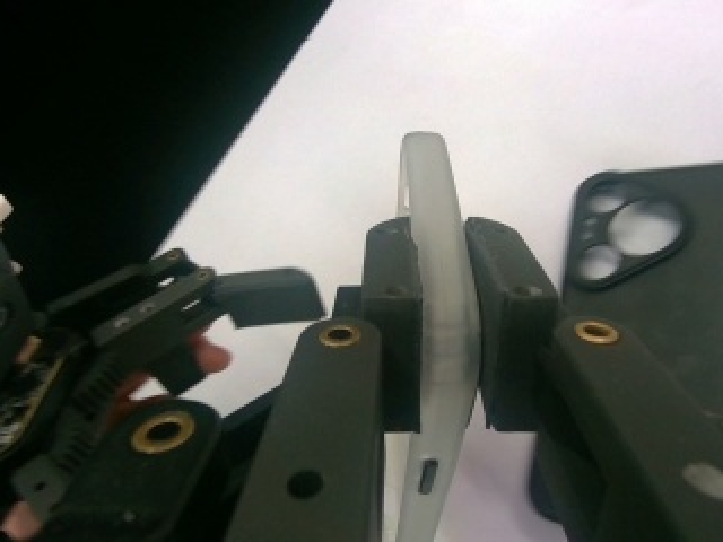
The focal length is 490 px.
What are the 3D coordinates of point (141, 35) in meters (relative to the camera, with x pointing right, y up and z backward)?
(-0.267, 0.288, -0.620)

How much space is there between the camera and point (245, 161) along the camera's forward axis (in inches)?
19.47

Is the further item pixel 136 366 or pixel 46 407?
pixel 136 366

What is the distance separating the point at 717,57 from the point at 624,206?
9.9 centimetres

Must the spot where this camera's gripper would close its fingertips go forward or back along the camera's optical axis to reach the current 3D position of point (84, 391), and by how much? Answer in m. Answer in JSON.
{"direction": "forward", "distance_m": 0.065}

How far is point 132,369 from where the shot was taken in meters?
0.189

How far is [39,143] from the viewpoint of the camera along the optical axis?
627mm

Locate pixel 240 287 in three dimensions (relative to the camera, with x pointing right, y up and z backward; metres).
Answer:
(-0.046, -0.007, -0.193)

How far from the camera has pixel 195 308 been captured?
0.196 metres

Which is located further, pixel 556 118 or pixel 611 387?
pixel 556 118

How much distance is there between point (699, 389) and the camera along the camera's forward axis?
17.5 cm

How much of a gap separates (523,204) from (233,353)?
0.772ft

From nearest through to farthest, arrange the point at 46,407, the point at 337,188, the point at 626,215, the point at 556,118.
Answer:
the point at 46,407 < the point at 626,215 < the point at 556,118 < the point at 337,188

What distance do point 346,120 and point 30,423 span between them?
32.3 centimetres

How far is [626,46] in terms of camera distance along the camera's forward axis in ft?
0.895

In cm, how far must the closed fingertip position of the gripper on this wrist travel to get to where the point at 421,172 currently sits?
3.6

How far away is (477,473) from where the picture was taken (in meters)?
0.225

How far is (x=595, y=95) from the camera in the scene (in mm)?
272

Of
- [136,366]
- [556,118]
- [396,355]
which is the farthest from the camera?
[556,118]

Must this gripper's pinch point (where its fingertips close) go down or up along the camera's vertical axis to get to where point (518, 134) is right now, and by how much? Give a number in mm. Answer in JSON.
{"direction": "up", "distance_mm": 91}

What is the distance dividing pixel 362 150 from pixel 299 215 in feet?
0.238

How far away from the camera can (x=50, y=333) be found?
0.611ft

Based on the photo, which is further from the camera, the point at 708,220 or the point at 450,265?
the point at 708,220

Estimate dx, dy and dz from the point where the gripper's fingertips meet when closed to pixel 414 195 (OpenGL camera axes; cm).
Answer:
(-0.6, 2.5, -0.6)

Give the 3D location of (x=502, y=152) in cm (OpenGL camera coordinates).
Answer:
(8.7, 7.3, -29.7)

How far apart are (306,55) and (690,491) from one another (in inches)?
20.93

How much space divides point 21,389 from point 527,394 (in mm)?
165
